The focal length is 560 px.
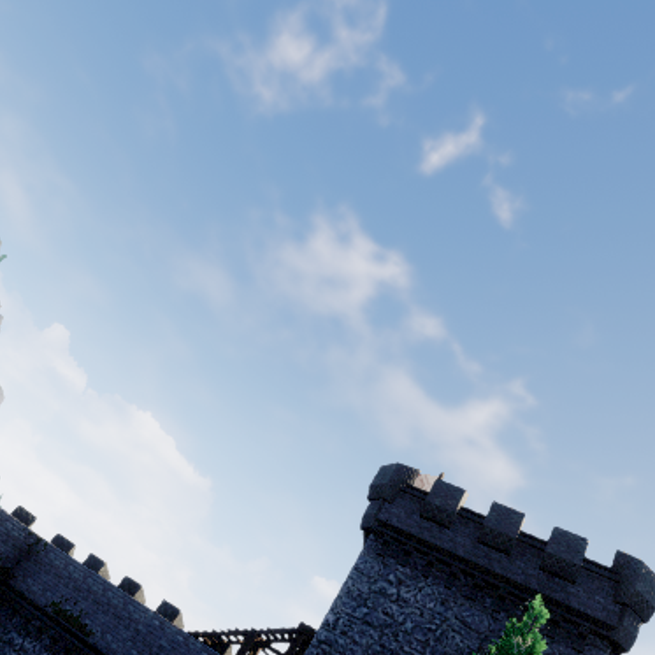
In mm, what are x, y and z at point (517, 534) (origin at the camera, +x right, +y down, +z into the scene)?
(7638, 8443, 21648)

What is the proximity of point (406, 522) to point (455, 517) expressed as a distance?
209cm

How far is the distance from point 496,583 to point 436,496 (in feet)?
13.7

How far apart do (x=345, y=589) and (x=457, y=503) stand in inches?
232

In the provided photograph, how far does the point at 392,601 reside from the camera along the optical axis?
841 inches

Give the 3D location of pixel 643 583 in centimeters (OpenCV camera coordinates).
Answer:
(1174, 961, 1977)

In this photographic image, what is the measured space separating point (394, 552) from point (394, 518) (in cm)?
138

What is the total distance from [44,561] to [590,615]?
85.0 feet

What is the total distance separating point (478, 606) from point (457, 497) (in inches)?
171

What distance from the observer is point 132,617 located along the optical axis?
2538cm

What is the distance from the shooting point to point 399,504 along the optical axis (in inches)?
940

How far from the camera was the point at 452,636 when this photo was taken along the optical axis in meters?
20.1

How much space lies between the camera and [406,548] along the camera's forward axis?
2250 cm

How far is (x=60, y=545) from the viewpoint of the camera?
109ft

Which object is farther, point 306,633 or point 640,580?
point 306,633

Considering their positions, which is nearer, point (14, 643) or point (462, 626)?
point (462, 626)

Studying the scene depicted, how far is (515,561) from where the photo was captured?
70.2 feet

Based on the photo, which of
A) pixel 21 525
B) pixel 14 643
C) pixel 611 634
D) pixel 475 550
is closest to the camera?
pixel 611 634

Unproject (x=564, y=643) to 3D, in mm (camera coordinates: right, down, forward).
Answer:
(8741, 11714, 19390)

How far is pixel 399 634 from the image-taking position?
66.9 ft

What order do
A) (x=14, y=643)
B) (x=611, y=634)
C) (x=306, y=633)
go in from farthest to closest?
(x=14, y=643), (x=306, y=633), (x=611, y=634)

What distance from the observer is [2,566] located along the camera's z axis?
91.7 ft

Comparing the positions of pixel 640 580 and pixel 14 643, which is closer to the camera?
pixel 640 580
